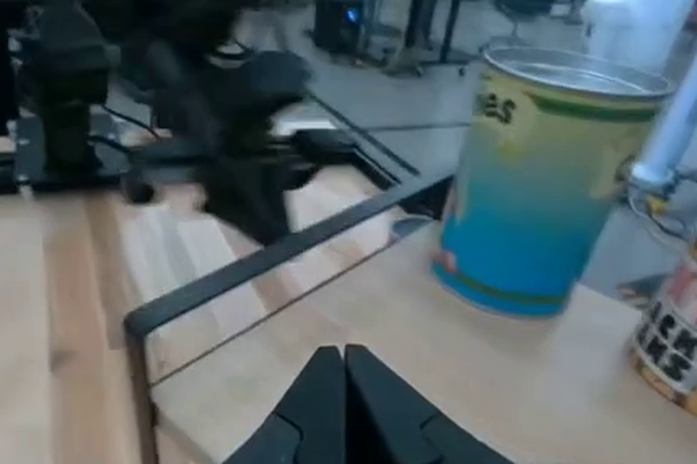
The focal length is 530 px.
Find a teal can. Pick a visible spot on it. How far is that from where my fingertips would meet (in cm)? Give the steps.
Where the fingertips would meet: pixel (339, 376), depth ~ 10.9 cm
Teal can: pixel (567, 106), depth ~ 17.7 cm
Ahead = object depth - fingertip depth = 17.7 - 10.9 = 6.8 cm
Right of the fingertips ~ 8.3 cm
Down from the fingertips ~ -7.8 cm
Total distance = sqrt(ahead**2 + right**2 + down**2) = sqrt(6.8**2 + 8.3**2 + (-7.8)**2) = 13.3 cm
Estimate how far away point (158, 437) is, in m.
0.19
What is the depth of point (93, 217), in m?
0.56
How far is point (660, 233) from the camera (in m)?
2.41
